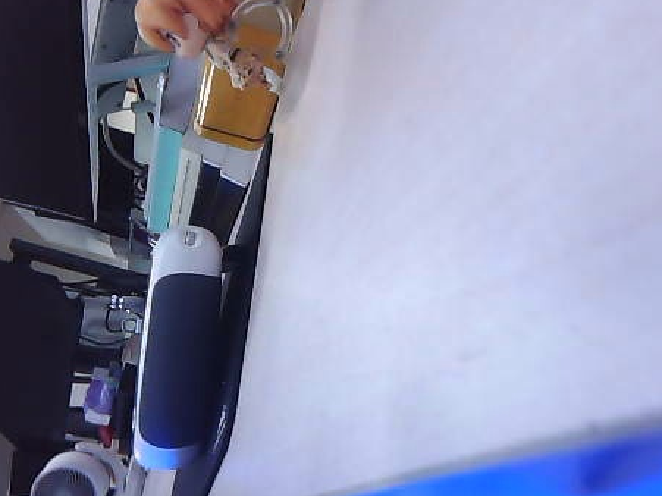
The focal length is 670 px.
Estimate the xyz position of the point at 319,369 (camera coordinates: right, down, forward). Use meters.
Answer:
(-0.003, 0.034, 0.185)

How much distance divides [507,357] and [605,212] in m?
0.024

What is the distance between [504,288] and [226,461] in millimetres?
269

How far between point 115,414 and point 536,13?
2.087 meters

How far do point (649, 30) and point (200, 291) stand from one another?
14.27 inches

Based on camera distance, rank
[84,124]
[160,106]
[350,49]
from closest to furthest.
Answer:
[350,49] → [160,106] → [84,124]

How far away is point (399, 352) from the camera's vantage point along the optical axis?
0.409ft

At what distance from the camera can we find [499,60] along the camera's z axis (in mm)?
110

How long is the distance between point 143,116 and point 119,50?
0.773 ft

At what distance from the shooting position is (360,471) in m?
0.130

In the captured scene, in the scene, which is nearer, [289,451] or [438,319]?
[438,319]

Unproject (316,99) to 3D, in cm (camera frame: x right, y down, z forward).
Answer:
(-0.7, -7.2, 32.4)

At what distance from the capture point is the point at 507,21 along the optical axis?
4.38 inches

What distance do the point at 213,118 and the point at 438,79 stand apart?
44.3cm

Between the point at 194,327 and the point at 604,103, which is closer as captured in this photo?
the point at 604,103

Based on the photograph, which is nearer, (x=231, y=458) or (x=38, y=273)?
(x=231, y=458)

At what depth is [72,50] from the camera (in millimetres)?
698

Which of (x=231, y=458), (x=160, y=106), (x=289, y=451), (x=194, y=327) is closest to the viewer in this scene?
(x=289, y=451)

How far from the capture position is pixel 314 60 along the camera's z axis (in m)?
0.369

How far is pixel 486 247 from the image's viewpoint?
0.098m

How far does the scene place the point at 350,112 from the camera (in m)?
0.231

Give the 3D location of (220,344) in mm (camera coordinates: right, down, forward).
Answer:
(-68, 60, 419)

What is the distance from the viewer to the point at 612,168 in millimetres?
71
